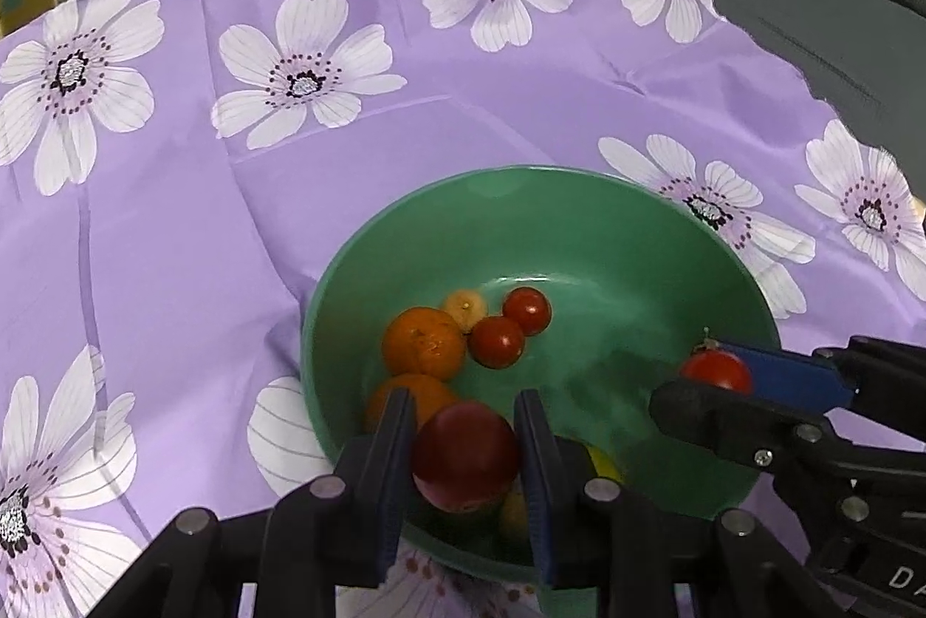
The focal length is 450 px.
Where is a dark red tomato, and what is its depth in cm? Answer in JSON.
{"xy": [524, 304], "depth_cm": 25.2}
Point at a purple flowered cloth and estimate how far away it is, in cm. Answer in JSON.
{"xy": [118, 207], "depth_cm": 34.3}
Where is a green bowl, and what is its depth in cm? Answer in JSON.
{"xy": [635, 277], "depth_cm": 26.0}
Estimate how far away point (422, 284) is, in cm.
25.0
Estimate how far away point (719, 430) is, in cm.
10.2
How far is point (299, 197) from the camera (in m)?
0.340
